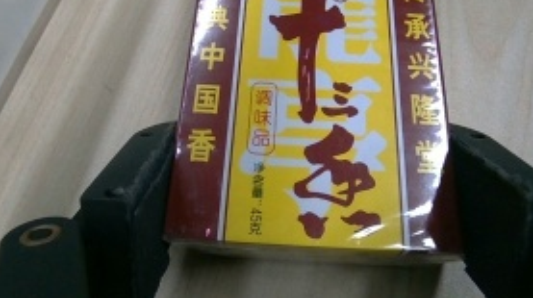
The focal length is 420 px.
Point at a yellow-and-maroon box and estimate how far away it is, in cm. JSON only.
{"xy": [312, 129], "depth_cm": 7.9}
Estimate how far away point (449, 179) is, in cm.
7.7
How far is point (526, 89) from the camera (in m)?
0.121
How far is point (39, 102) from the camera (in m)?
0.118
